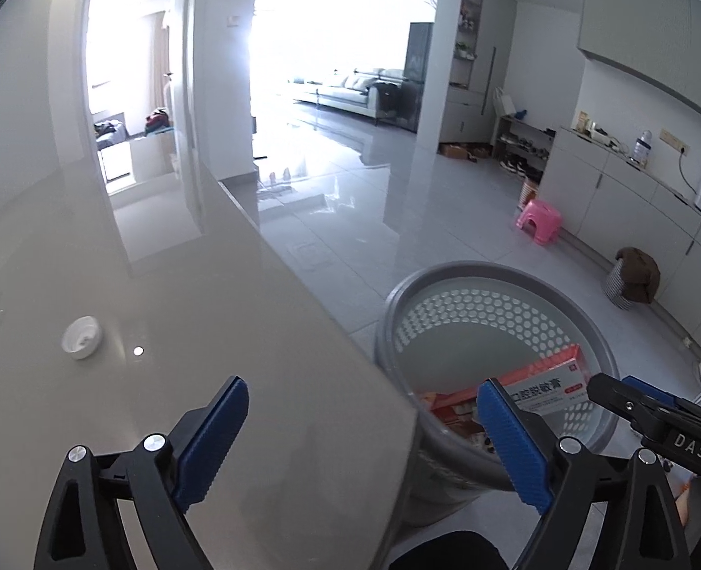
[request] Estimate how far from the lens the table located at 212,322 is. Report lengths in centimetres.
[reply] 23.1 centimetres
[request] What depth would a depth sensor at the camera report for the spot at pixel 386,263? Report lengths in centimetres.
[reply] 159.2 centimetres
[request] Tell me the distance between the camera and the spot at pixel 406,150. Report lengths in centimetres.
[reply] 326.6 centimetres
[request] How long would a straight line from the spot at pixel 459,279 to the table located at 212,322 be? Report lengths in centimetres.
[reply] 27.5 centimetres
